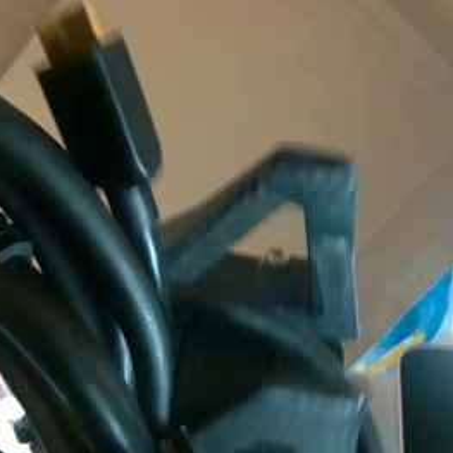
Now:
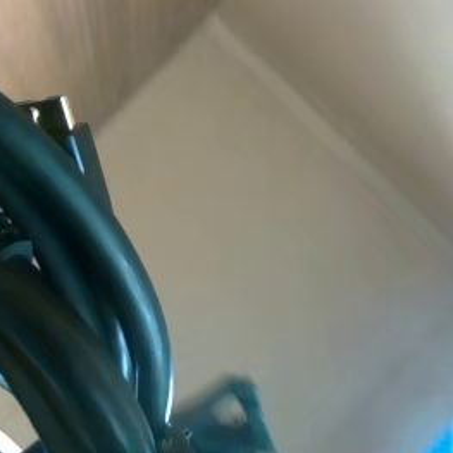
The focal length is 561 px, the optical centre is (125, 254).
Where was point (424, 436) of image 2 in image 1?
[424, 280]
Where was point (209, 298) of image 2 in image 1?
[205, 156]
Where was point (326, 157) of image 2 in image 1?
out of view
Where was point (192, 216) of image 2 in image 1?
[182, 67]
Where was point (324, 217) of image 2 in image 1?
[326, 59]
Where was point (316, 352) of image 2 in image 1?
hidden
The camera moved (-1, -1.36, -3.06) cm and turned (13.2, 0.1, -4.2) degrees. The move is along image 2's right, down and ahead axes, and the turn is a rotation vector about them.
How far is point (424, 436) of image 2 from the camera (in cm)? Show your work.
Match in image 1: (424, 280)
Lens distortion: small
Without the rotation = (424, 280) rotated by (-13.2, -0.1, 4.2) degrees = (428, 436)
Disparity in x = 428 - 424 = 4 px, too small to triangulate
Depth ≈ 95.9 cm
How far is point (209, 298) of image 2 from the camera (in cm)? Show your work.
Match in image 1: (205, 156)
Lens distortion: small
Without the rotation = (205, 156) rotated by (-13.2, -0.1, 4.2) degrees = (205, 292)
Disparity in y = 292 - 298 = -6 px, too small to triangulate
Depth ≈ 95.5 cm
